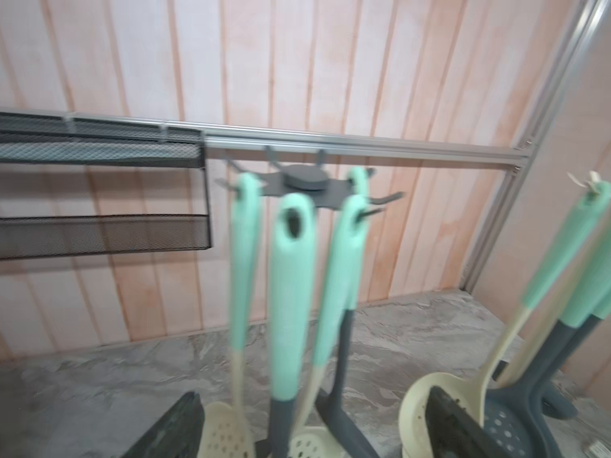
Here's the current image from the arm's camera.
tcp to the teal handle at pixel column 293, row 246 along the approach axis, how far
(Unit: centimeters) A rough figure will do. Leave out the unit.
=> 4
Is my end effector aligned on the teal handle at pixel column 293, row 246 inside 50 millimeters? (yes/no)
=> yes
